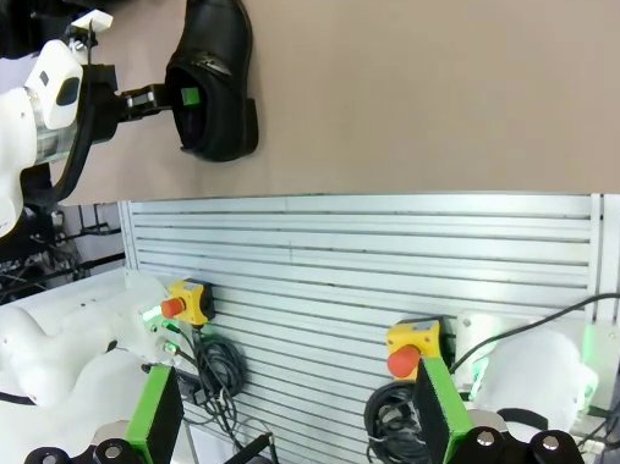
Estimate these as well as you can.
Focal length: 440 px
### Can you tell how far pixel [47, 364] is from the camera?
70 cm

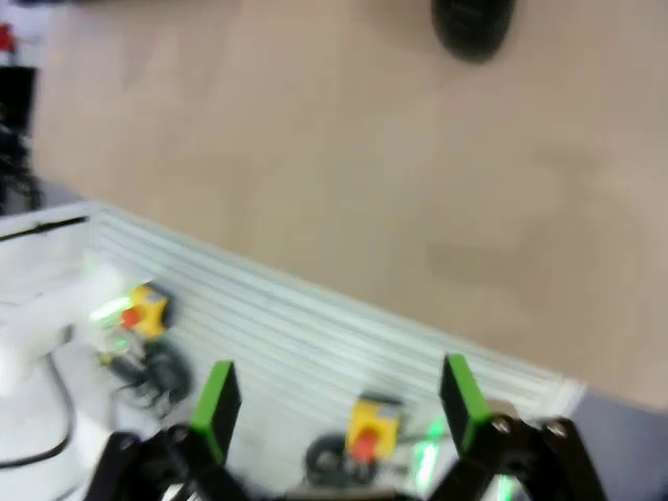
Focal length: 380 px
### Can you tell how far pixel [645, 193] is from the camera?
28 cm

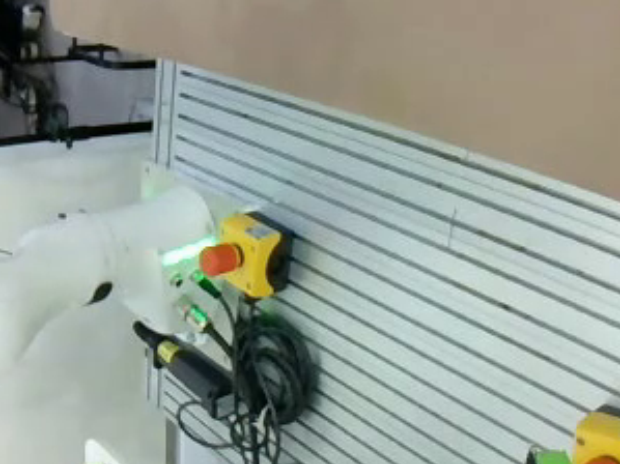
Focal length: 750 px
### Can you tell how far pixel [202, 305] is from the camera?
97 cm

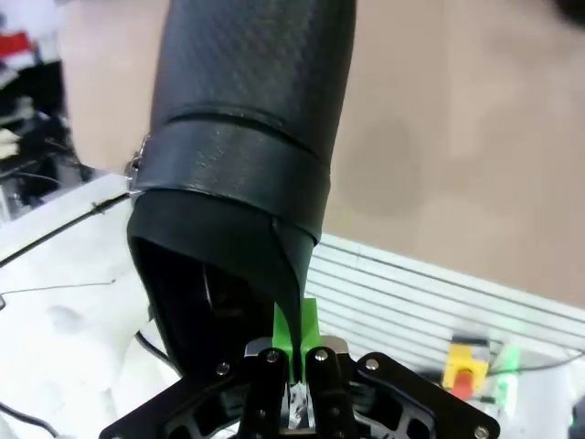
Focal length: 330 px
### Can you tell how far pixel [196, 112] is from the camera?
9 cm

